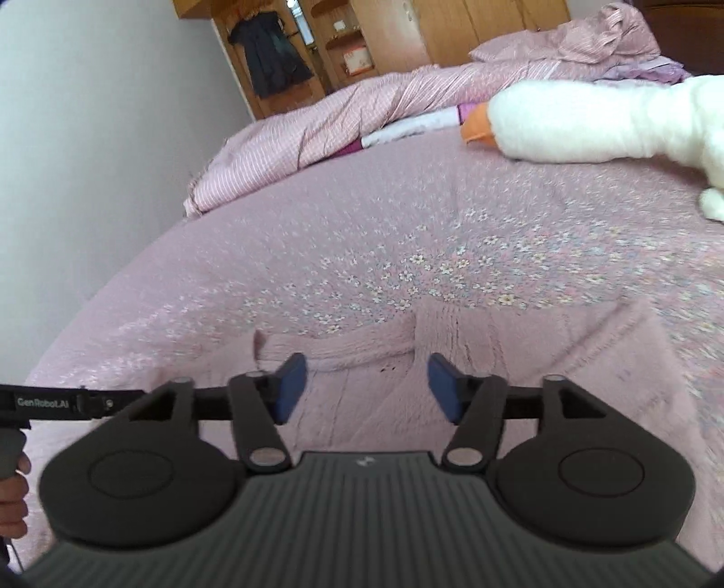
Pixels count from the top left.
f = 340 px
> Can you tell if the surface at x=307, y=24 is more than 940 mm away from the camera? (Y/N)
Y
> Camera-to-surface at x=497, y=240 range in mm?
271 mm.
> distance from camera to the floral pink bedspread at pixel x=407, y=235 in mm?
Approximately 344 mm.
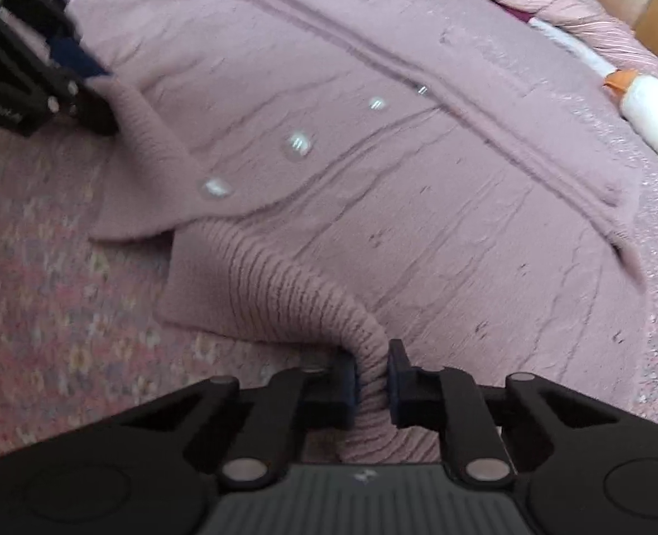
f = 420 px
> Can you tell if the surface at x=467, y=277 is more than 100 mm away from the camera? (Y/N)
Y
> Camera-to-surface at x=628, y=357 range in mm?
177 mm.
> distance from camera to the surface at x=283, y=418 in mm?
Approximately 75 mm.
